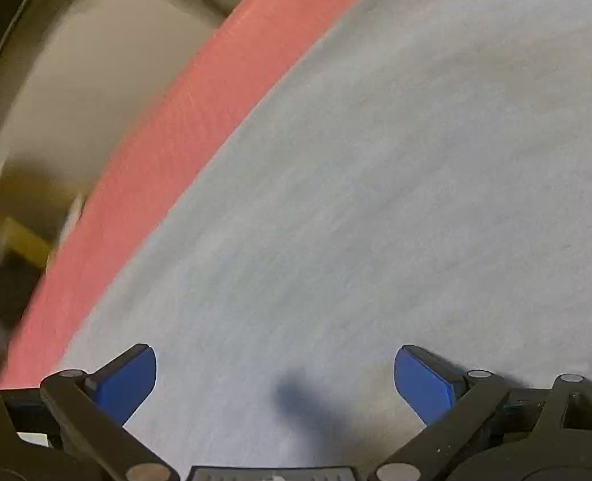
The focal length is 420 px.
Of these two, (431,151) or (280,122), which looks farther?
(280,122)

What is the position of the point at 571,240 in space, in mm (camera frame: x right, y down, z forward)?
(80, -1, 106)

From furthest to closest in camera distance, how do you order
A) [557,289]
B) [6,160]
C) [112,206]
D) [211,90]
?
[6,160] → [112,206] → [211,90] → [557,289]

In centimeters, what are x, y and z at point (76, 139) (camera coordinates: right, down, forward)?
(-97.0, -45.8, 169.6)

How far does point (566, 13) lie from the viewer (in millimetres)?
129

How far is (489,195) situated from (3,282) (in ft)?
6.708

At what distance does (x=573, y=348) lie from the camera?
0.095 meters

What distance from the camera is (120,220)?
1.332ft

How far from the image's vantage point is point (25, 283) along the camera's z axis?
5.374 ft

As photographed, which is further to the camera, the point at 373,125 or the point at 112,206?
the point at 112,206

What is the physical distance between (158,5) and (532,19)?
1.716 meters

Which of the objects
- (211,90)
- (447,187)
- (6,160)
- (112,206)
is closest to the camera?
(447,187)

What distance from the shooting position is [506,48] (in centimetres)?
14.6

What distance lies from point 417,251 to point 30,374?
54.8 centimetres

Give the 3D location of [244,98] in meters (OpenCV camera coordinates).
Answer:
(-0.036, -0.103, 0.296)

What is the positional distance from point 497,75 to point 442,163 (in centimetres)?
4.4

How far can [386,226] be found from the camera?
159mm

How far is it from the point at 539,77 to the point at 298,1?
231 millimetres

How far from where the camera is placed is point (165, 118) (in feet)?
1.393

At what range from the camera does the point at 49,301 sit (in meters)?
0.526

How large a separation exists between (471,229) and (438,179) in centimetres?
2.6

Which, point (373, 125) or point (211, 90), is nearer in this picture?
point (373, 125)

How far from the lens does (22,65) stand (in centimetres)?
141.6
